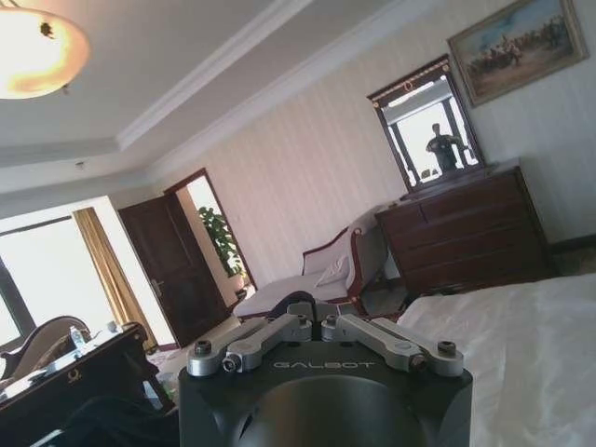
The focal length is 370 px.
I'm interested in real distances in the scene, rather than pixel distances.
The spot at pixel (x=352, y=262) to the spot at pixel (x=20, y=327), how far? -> 318 cm
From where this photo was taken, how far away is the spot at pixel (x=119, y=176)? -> 453 cm
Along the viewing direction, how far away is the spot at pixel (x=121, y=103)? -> 299 cm
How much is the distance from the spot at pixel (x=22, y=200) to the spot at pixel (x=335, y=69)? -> 333 cm
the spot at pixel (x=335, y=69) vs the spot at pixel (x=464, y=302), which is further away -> the spot at pixel (x=335, y=69)
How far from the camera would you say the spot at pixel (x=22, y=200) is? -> 362 cm
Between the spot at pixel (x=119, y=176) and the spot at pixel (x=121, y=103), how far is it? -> 175 cm
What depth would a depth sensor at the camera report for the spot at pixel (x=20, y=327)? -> 343 cm
